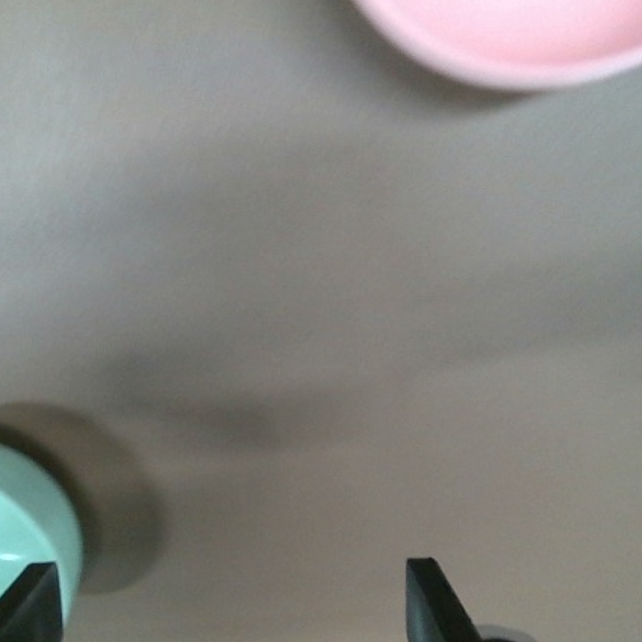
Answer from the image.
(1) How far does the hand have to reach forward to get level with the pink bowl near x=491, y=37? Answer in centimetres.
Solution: Estimated 5.1 cm.
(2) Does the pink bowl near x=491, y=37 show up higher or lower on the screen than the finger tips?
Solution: In the camera image, the pink bowl near x=491, y=37 appears higher than the finger tips.
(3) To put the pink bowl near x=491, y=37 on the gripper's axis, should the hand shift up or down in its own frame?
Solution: The gripper should go up.
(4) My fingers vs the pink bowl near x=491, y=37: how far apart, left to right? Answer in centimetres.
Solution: Estimate: 8.4 cm to the right.
